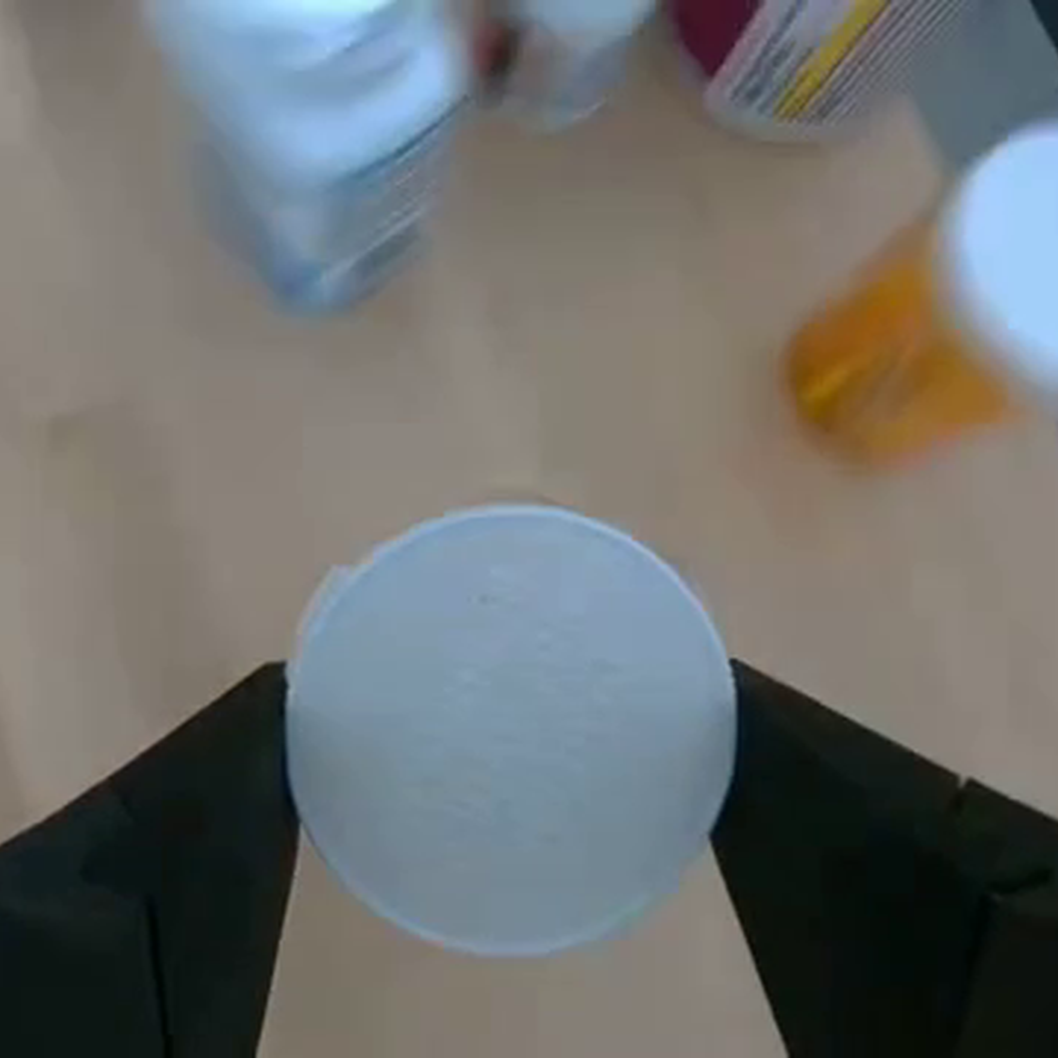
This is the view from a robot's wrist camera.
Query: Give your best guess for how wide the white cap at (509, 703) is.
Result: To grasp the white cap at (509, 703), the gripper must open about 4.3 centimetres.
